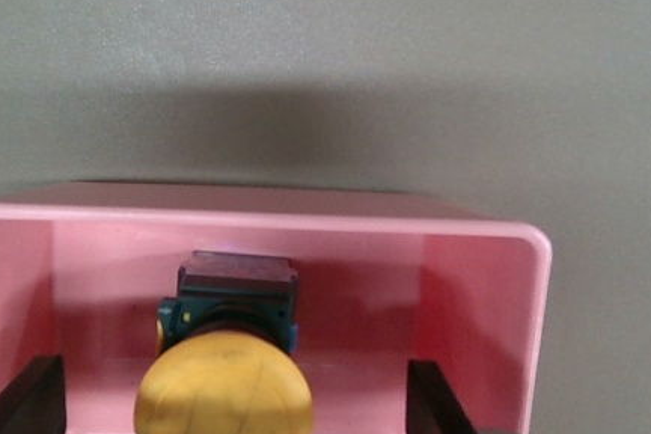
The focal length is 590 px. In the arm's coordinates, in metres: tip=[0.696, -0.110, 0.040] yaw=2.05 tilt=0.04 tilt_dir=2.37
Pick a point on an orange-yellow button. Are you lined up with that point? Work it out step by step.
Orange-yellow button: at (223, 424)
Where the gripper would land: (241, 374)
Offset right in the picture ≈ -0.003 m
Offset up in the picture ≈ 0.008 m, ignoring height (the point only appears below the landing spot because of the viewpoint)
Picture right, in the arm's axes = (cos(yaw), sin(yaw)) = (cos(2.05), sin(2.05)) = (-0.461, 0.887)
Picture up, in the arm's axes = (-sin(yaw), cos(yaw)) = (-0.887, -0.461)
Move = offset right * picture right + offset up * picture up = -0.003 * (-0.461, 0.887) + 0.008 * (-0.887, -0.461) = (-0.006, -0.006) m
New position = tip + move = (0.696, -0.110) + (-0.006, -0.006) = (0.690, -0.116) m
Distance to move = sqrt((-0.006)^2 + (-0.006)^2) = 0.008 m
Lined up (within 0.02 m)? 0.008 < 0.02, so yes
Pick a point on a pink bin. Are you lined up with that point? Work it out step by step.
Pink bin: at (231, 213)
Where the gripper would land: (241, 374)
Offset right in the picture ≈ -0.001 m
Offset up in the picture ≈ 0.050 m
Picture right, in the arm's axes = (cos(yaw), sin(yaw)) = (cos(2.05), sin(2.05)) = (-0.461, 0.887)
Picture up, in the arm's axes = (-sin(yaw), cos(yaw)) = (-0.887, -0.461)
Move = offset right * picture right + offset up * picture up = -0.001 * (-0.461, 0.887) + 0.050 * (-0.887, -0.461) = (-0.044, -0.024) m
New position = tip + move = (0.696, -0.110) + (-0.044, -0.024) = (0.652, -0.134) m
Distance to move = sqrt((-0.044)^2 + (-0.024)^2) = 0.050 m
Lined up (within 0.02 m)? 0.050 >= 0.02, so no
